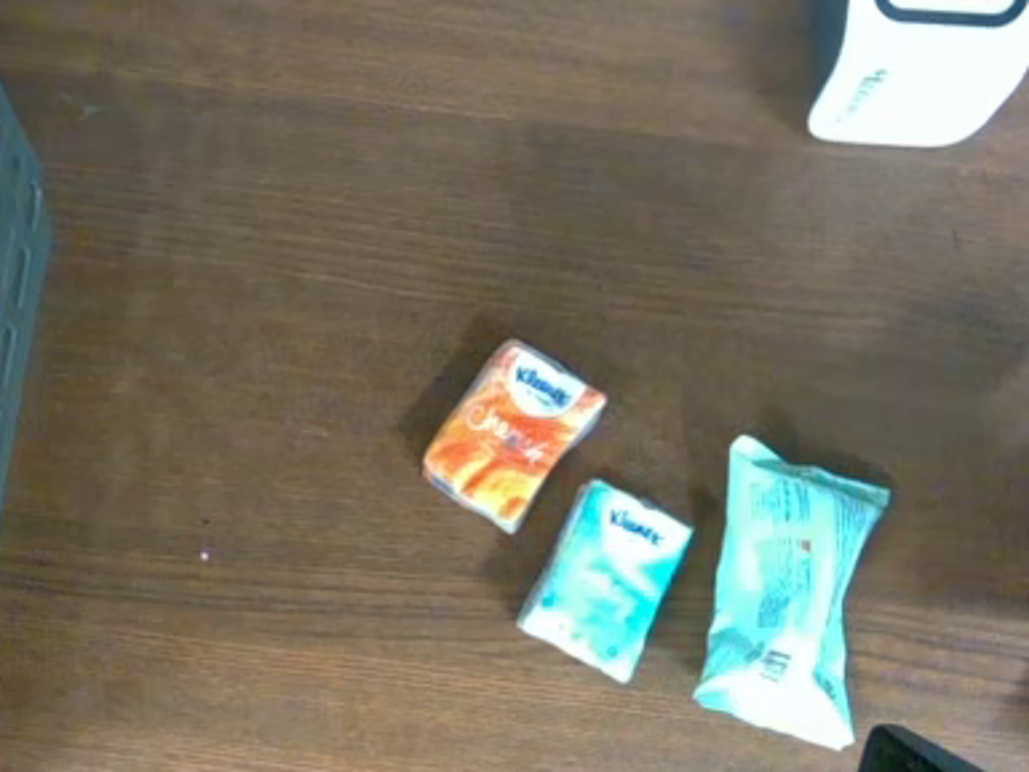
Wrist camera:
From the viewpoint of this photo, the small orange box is 39.5 centimetres away.
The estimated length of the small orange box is 7.8 centimetres.
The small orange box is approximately 5.0 centimetres in width.
